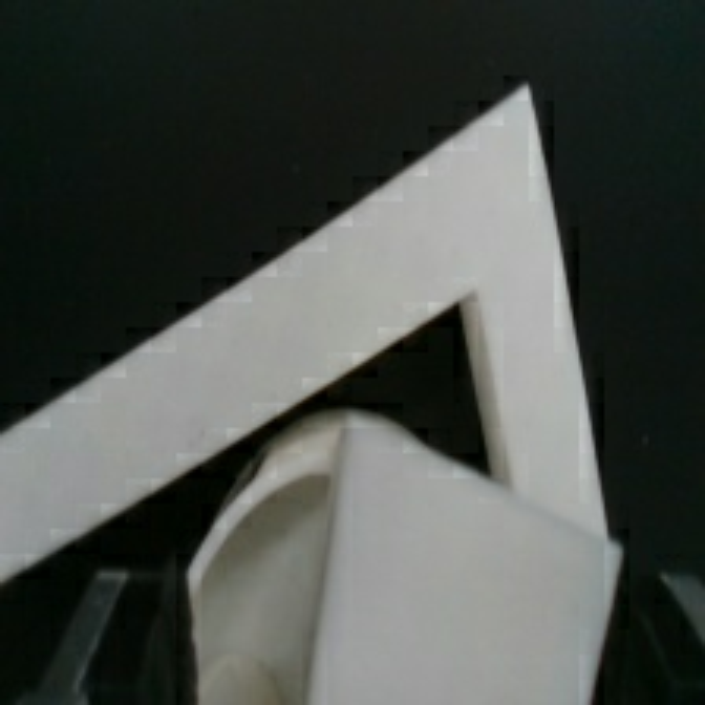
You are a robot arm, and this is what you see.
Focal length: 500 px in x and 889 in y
(1) I need the actual distance from the seat drum near (259,542) to point (4,637), not the on-screen one. Spell it out.
Solution: Nine centimetres
(2) How far is point (646,193) located from point (99,313)? Spell it out.
Solution: Sixteen centimetres
(3) what is distance of the seat drum near (259,542) to the camera
Spell it out.
Solution: Fourteen centimetres
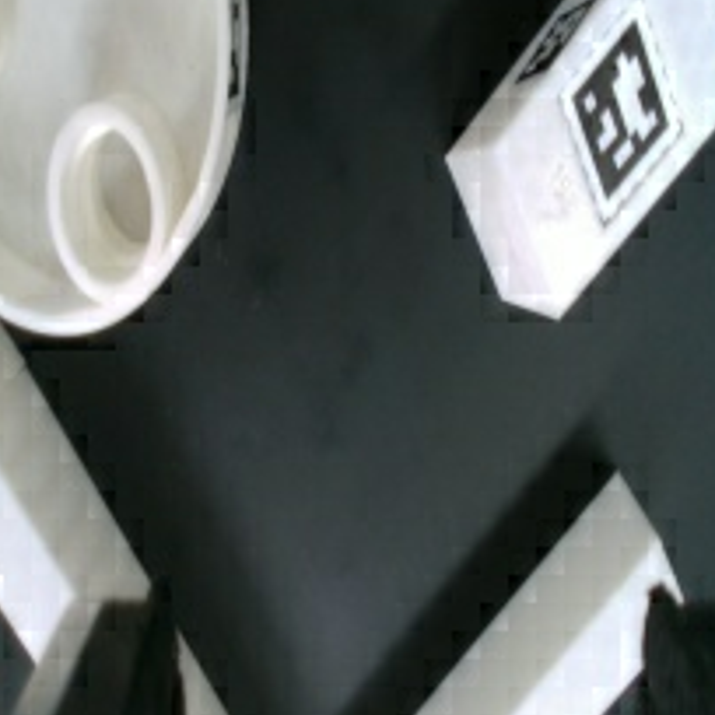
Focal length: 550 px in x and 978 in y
(4) I need the actual distance from the single tagged leg near (583,152) to point (310,618), not the on-screen one. Spell it out.
Solution: Thirteen centimetres
(5) How far is point (303,334) located from point (488,573)? Spell it out.
Solution: Nine centimetres
(6) what is distance of the single tagged leg near (583,152) to the camera
Spell it out.
Solution: Fifteen centimetres
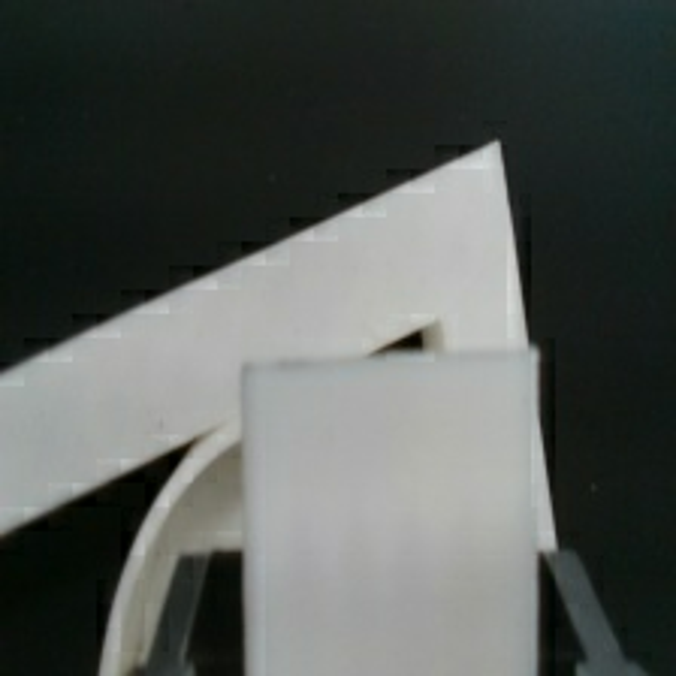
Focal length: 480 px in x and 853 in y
(7) I need the actual distance from point (49,460) to point (442,161), not the on-screen one. Spell it out.
Solution: Eleven centimetres
(8) How far is point (7,155) located from point (345,143)? Spell it out.
Solution: Ten centimetres
(9) what is distance of point (7,155) to the camera
Spell it out.
Solution: Fourteen centimetres
